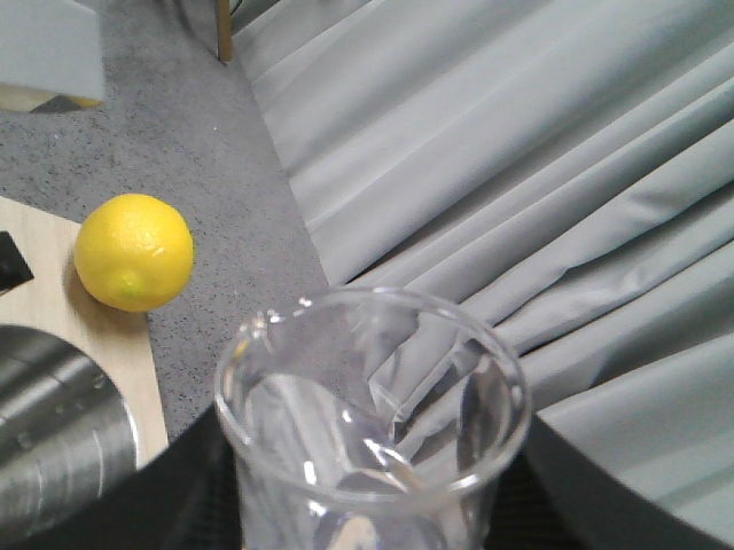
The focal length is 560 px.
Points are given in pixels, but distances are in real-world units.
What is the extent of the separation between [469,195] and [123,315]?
43.4cm

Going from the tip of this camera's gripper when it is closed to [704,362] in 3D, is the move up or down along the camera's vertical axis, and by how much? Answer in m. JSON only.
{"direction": "down", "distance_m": 0.053}

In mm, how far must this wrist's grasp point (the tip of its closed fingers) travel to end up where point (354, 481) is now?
16

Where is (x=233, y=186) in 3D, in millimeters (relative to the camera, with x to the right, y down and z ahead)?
(-153, -85, 626)

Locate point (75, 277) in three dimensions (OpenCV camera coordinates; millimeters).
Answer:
(-174, 9, 334)

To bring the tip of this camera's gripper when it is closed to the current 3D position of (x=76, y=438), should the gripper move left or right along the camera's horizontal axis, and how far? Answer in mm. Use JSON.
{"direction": "left", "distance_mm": 61}

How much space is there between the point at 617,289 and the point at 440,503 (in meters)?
0.50

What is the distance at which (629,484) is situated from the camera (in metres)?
0.52

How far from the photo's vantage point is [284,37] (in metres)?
0.85

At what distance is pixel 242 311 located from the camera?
19.79 inches

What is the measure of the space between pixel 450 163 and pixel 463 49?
0.18 m

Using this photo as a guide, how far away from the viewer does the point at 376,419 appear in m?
0.12

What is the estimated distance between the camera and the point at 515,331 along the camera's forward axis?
0.55m

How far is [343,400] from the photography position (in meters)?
0.12

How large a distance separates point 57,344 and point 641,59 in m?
0.64

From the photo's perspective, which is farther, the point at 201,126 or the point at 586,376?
the point at 201,126

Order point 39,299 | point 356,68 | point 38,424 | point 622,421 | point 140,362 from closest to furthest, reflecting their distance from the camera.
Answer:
point 38,424, point 39,299, point 140,362, point 622,421, point 356,68

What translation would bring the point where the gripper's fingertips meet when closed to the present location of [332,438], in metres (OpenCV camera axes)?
(-0.009, 0.005, 0.000)

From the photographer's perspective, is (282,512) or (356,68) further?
(356,68)

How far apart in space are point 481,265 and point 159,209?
366mm

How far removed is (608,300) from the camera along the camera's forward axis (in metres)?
0.52

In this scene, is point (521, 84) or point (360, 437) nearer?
point (360, 437)

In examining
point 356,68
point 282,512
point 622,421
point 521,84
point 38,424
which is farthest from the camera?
point 356,68

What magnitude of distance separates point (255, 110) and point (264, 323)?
773 mm

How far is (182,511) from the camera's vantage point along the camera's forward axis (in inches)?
2.71

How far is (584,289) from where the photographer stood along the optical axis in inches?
21.12

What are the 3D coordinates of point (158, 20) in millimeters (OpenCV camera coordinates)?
(-263, -301, 702)
